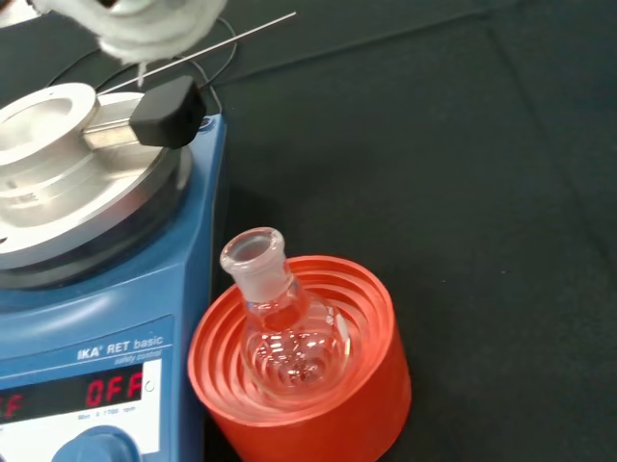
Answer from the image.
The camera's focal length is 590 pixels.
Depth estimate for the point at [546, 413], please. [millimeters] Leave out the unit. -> 255
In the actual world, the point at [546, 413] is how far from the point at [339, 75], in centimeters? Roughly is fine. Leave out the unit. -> 34
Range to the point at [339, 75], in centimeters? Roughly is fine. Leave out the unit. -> 50
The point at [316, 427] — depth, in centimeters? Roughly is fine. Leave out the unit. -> 23
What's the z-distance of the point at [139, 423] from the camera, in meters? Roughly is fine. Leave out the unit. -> 0.25
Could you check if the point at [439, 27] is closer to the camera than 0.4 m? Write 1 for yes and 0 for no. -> 0
